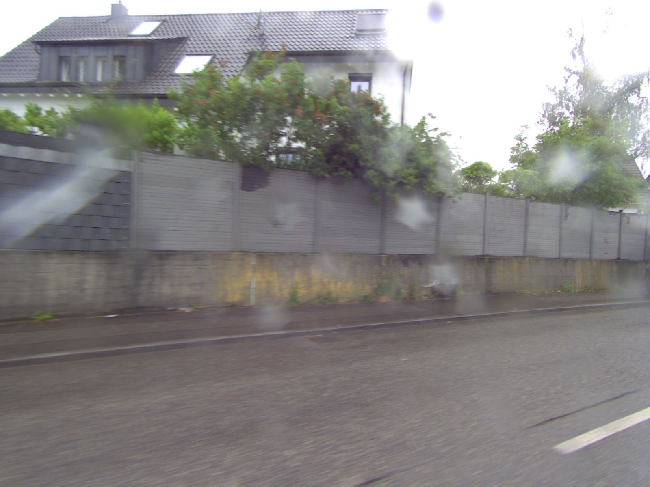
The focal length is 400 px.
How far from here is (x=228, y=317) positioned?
7.97 metres

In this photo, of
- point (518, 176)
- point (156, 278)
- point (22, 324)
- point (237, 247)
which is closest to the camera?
point (22, 324)

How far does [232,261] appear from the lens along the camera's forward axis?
814cm

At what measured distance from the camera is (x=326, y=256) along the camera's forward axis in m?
9.25

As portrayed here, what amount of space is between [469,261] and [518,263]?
2.25 meters

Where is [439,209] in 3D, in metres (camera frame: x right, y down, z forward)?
(3.19, -0.92, 11.13)

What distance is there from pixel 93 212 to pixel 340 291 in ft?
17.4

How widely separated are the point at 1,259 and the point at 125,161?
2.42 metres

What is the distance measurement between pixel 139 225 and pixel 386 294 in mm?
5779

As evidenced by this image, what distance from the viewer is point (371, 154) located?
9671 millimetres

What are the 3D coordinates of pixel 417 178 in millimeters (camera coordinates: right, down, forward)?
(2385, -1619, 10350)

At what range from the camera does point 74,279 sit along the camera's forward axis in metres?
6.76

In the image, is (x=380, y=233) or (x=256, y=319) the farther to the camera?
(x=380, y=233)

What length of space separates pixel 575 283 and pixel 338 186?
1008 centimetres

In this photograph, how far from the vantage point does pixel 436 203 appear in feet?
36.2

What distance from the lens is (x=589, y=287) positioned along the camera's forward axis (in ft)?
47.1

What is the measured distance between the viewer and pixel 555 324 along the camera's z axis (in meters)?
8.14

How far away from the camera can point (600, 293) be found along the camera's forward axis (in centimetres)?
1330

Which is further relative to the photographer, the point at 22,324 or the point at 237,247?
the point at 237,247

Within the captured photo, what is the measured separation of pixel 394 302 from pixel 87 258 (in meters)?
6.48

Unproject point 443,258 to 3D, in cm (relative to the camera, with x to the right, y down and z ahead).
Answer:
(328, 40, 1107)

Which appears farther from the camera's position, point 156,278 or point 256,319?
point 256,319

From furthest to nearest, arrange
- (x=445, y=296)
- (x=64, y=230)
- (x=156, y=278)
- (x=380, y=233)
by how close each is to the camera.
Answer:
(x=445, y=296) > (x=380, y=233) > (x=156, y=278) > (x=64, y=230)
